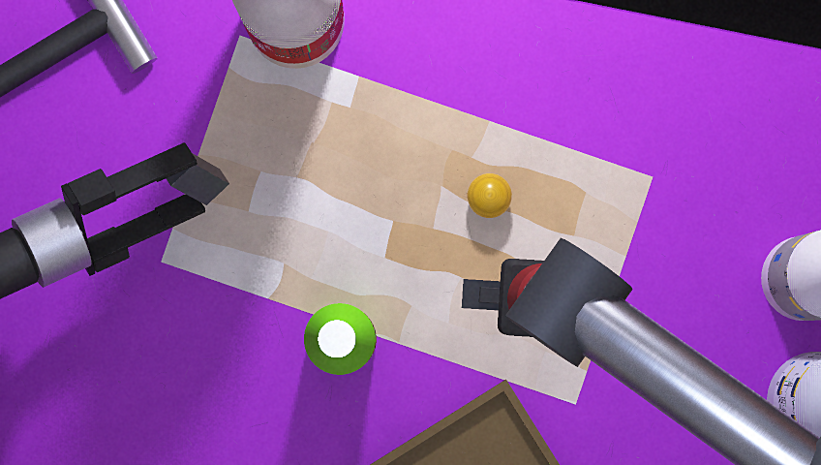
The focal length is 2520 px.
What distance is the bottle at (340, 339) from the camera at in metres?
2.02
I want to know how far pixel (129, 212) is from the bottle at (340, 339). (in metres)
0.32
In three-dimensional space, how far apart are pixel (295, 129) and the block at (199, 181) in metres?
0.14
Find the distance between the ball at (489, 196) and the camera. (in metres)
2.22
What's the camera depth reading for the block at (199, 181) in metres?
2.16
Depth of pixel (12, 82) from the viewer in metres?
2.24
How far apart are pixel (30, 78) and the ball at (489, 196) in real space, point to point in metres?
0.42
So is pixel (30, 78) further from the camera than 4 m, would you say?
no
